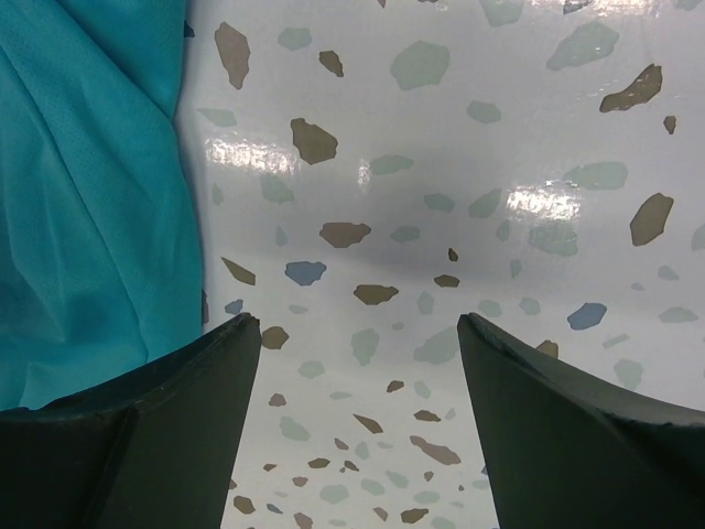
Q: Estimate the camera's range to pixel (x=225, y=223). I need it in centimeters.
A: Roughly 18.5 centimeters.
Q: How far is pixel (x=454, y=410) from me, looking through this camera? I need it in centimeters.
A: I'd estimate 21.7 centimeters.
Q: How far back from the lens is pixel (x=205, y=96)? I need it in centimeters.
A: It's about 16.1 centimeters away.
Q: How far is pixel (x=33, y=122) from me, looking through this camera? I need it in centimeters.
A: 15.7 centimeters, roughly.
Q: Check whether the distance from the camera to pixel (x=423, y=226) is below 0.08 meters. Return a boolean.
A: False
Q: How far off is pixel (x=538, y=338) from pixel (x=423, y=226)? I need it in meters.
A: Close to 0.073 meters.
